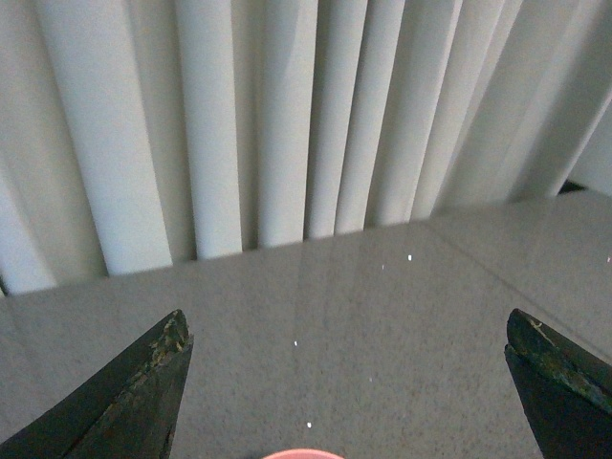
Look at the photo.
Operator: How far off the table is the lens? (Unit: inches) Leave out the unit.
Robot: 13.8
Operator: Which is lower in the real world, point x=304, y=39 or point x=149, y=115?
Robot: point x=149, y=115
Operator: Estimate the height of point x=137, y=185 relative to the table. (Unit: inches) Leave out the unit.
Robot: 5.7
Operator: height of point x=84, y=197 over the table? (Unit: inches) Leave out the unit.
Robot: 4.7
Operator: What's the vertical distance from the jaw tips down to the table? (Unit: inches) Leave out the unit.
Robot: 11.1
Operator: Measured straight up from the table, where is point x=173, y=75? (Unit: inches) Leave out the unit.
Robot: 10.8
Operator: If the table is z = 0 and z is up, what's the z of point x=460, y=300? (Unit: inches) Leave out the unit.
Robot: 0.0
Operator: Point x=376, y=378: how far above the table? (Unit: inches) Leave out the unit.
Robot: 0.0
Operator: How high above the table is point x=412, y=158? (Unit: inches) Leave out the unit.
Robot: 6.0
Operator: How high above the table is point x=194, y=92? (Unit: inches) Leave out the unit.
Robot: 10.2
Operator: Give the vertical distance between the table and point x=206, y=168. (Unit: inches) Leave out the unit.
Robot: 6.3
